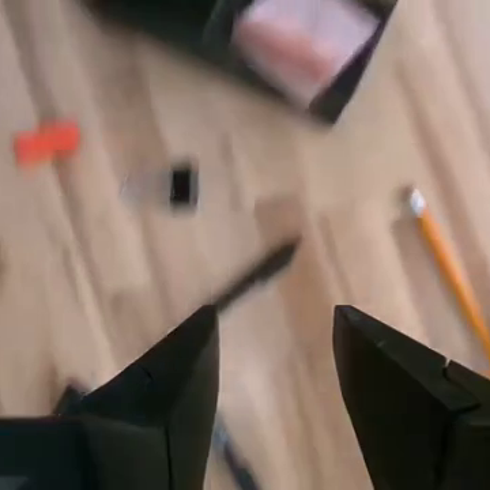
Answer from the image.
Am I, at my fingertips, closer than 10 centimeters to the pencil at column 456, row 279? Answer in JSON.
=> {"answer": false}
